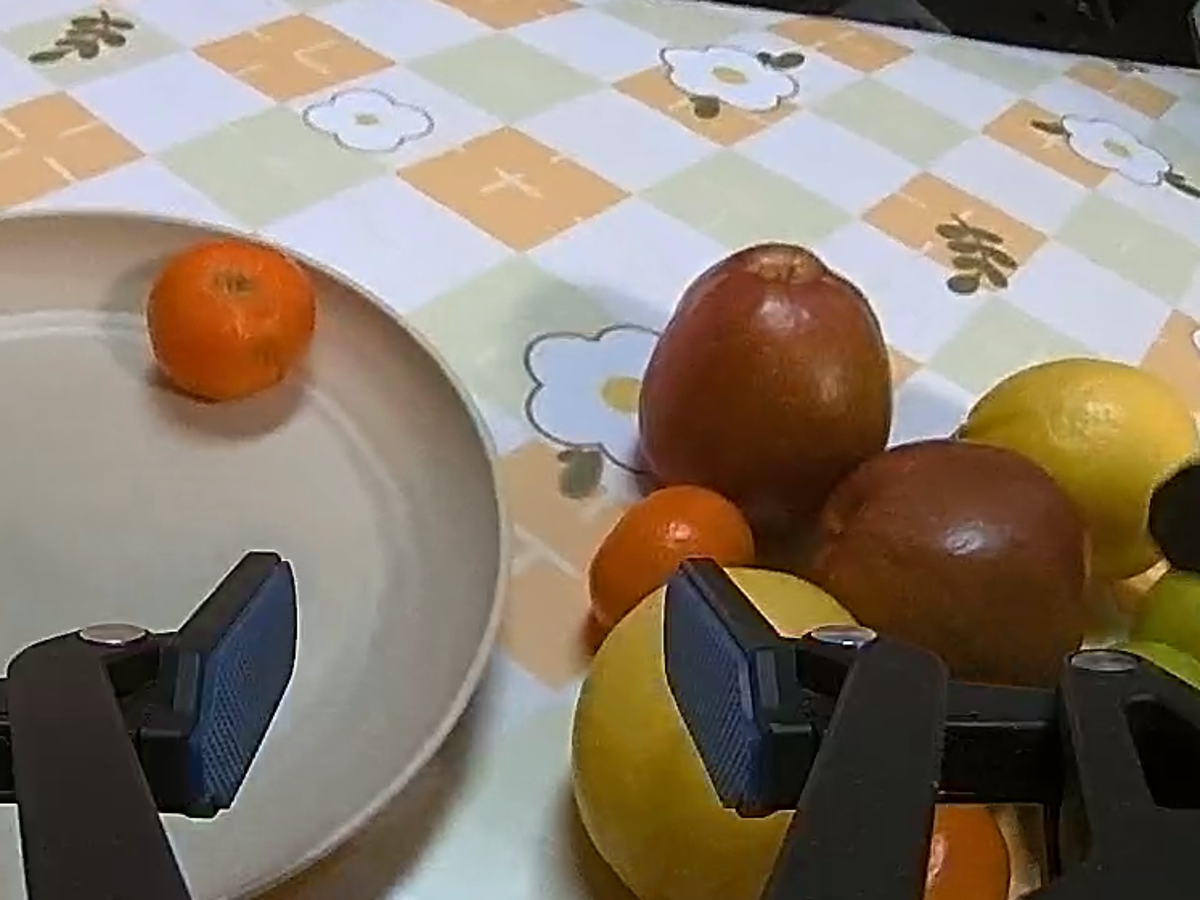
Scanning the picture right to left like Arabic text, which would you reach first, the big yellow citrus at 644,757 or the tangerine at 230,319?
the big yellow citrus
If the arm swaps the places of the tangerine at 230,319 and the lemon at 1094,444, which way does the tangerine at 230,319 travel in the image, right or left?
right
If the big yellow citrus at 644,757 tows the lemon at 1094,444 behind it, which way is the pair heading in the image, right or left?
left
